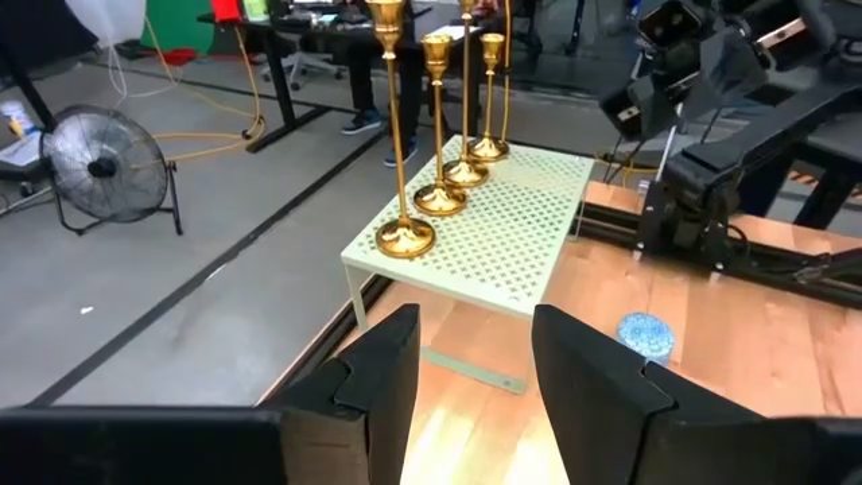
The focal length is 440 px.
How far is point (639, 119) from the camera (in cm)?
46.0
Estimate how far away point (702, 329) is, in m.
0.551
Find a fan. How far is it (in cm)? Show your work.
Position in the image: (112, 173)
Endpoints: (50, 169), (174, 169)
Span in pixels = 174 − 50 = 124 px
True span ≈ 55.2 cm
Depth = focal length × true span ÷ span in pixels = 440 × 55.2 ÷ 124 = 195.9 cm
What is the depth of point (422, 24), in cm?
200.2
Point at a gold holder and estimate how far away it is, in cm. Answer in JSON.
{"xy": [438, 200], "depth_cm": 53.2}
